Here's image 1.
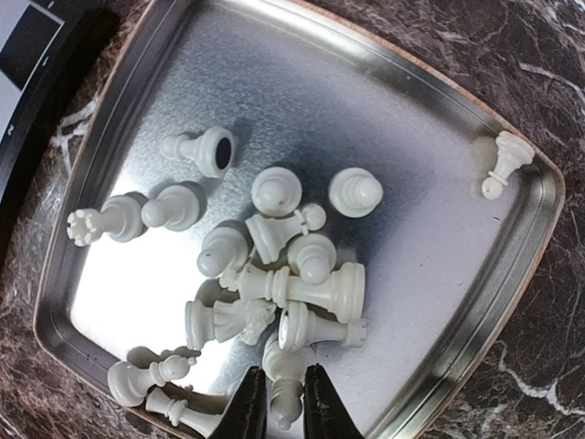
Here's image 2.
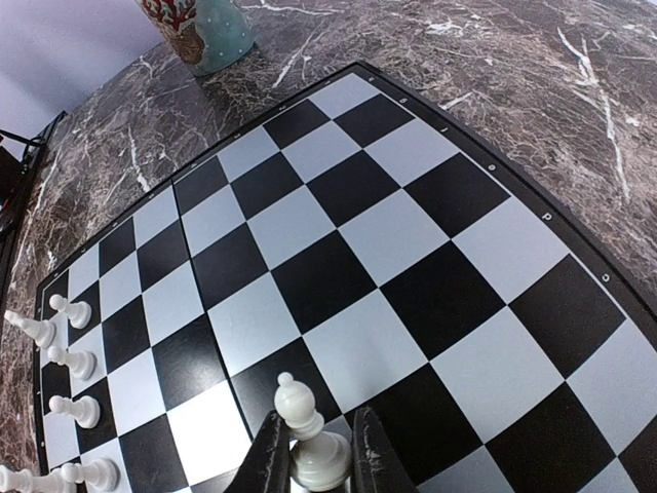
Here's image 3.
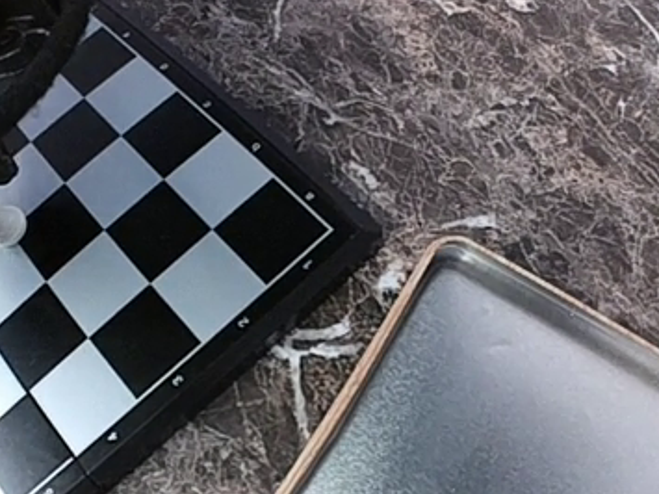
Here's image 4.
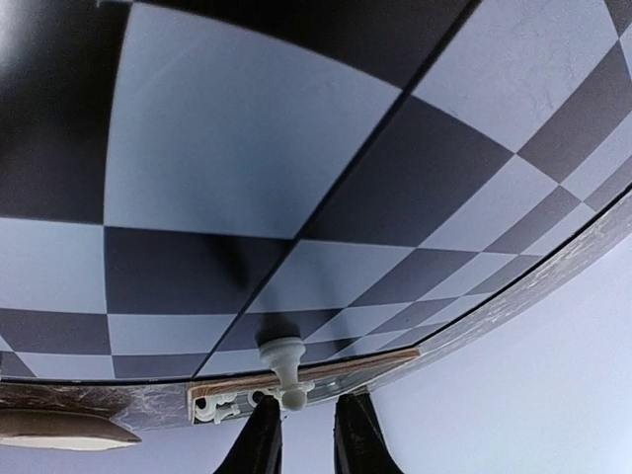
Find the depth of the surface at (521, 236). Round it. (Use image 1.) 10 cm, roughly.
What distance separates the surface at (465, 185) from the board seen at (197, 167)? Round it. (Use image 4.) Looks like 5 cm.
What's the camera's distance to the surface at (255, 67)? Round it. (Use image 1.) Roughly 10 cm.
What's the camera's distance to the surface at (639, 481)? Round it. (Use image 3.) Maybe 21 cm.
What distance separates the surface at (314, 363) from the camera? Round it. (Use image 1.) Roughly 10 cm.
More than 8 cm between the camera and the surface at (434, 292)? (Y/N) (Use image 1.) Y.
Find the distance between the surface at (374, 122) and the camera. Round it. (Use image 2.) It's roughly 17 cm from the lens.
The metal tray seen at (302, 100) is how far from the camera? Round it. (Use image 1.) 10 cm, roughly.
